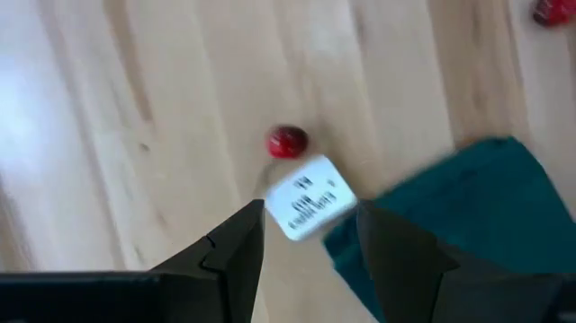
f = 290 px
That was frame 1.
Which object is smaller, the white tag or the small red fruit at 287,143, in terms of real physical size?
small red fruit
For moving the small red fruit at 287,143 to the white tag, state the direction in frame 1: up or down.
down
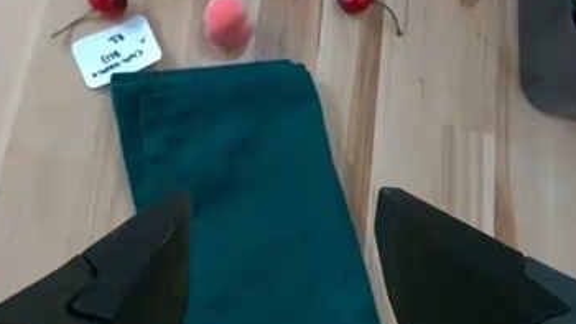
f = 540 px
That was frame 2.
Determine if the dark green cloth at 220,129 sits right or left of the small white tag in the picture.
right
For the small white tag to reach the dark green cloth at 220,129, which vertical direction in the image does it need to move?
down
